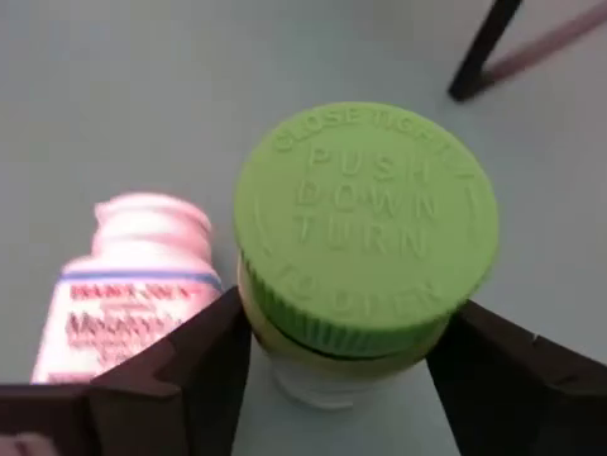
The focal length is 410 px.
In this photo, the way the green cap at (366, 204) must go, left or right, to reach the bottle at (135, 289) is left.
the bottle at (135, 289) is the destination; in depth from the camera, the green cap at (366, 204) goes farther
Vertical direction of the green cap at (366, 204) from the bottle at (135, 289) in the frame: up
